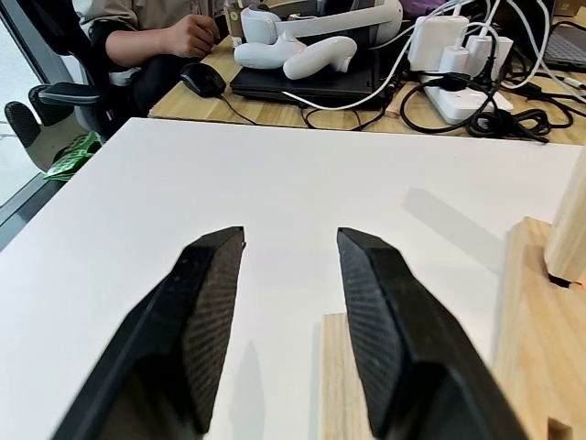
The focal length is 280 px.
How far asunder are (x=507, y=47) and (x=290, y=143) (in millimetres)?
358

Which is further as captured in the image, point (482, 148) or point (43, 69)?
point (43, 69)

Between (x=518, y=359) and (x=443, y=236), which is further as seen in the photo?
(x=443, y=236)

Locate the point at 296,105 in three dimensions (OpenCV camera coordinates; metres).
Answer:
(0.008, -0.198, 0.452)

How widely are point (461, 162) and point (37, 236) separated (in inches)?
18.38

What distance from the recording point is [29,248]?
10.53 inches

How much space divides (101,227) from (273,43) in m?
0.41

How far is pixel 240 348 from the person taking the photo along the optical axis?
202mm

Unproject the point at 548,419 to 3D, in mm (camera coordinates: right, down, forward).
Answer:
(141, 105, 149)

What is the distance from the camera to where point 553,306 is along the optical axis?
188mm

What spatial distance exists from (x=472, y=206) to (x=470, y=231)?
0.119 feet

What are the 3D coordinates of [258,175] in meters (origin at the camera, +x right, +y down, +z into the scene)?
(-0.039, -0.062, 0.329)

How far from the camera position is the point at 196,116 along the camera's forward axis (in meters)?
0.44

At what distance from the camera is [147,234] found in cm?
27.5

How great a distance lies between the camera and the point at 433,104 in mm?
437

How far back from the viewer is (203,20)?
24.81 inches

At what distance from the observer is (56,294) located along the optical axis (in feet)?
0.77

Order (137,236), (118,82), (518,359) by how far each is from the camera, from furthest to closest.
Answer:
(118,82), (137,236), (518,359)

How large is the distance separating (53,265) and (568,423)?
0.39 metres

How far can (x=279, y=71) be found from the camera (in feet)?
1.59

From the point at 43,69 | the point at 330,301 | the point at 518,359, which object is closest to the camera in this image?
the point at 518,359

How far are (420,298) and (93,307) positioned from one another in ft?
0.84

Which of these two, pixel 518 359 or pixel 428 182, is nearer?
pixel 518 359
